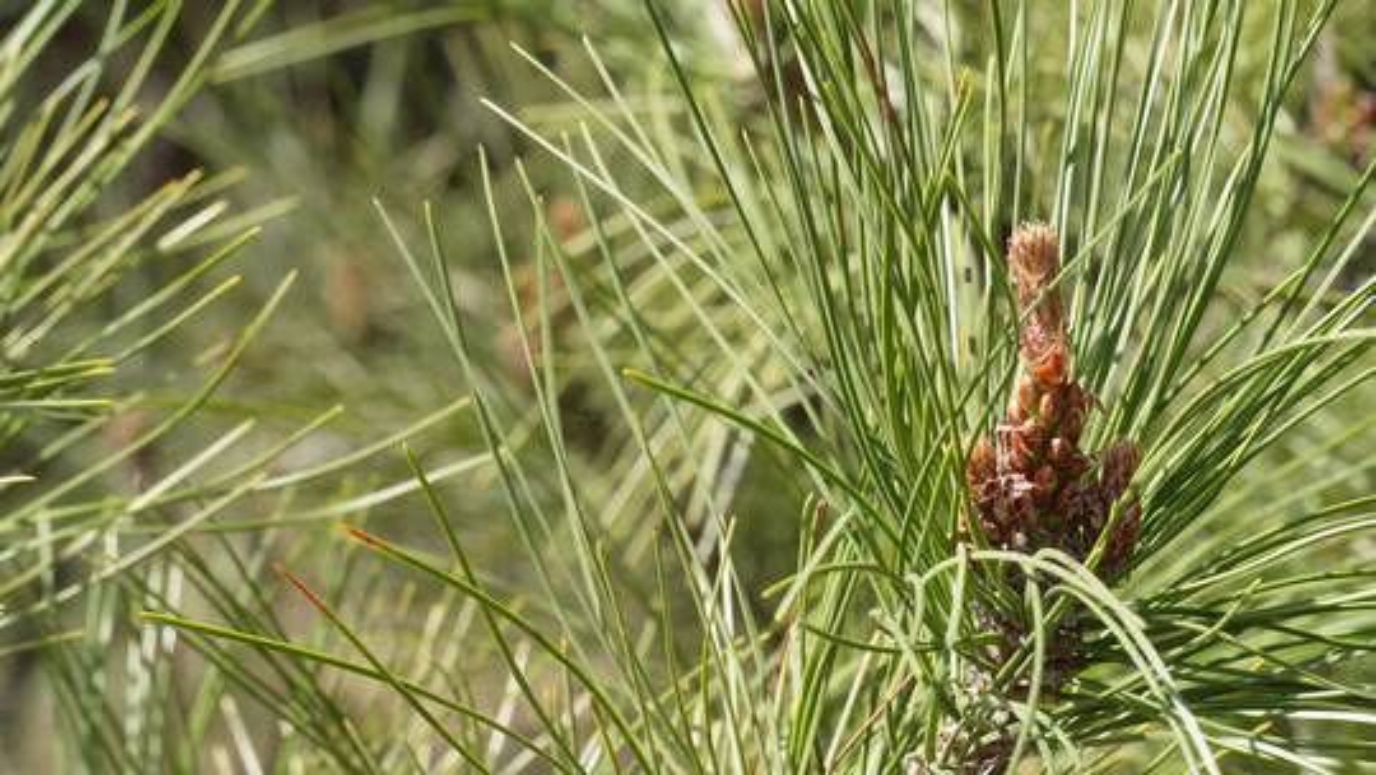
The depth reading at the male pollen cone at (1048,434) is 56.0 centimeters.
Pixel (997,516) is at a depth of 56.5 centimeters.
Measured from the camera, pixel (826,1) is 54.4 centimeters away.
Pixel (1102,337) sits 58.1 centimeters from the camera.
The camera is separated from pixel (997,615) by 56.9 centimeters.
